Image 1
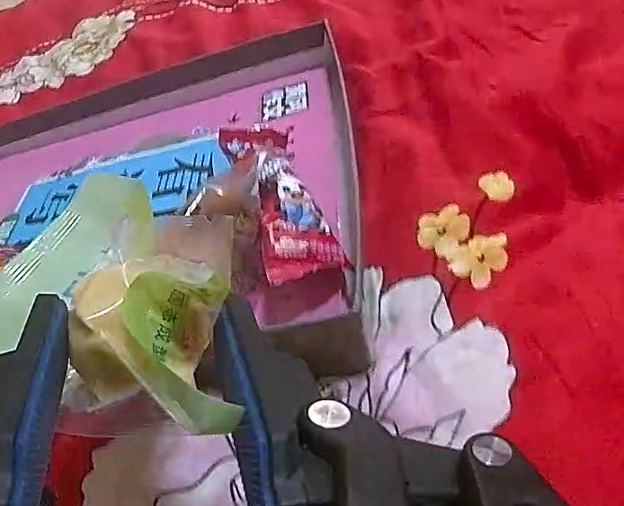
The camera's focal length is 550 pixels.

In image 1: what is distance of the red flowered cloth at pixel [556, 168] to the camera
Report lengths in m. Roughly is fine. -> 0.25 meters.
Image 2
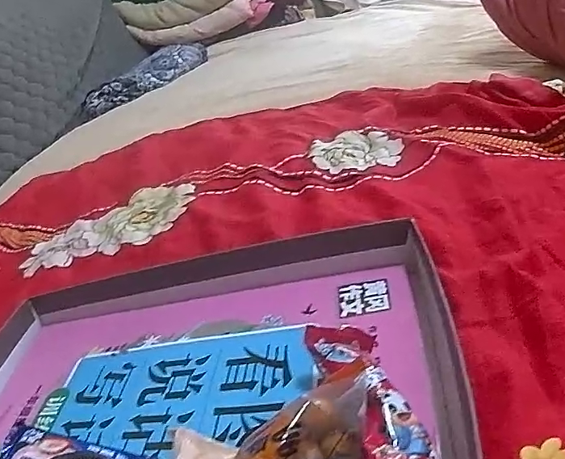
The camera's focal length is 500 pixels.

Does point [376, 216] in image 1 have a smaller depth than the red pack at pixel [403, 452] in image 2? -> No.
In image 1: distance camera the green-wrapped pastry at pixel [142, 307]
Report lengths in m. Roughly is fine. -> 0.12 meters.
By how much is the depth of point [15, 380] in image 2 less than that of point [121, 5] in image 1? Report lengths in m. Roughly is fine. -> 0.22 meters.
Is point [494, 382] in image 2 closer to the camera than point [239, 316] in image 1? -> No.
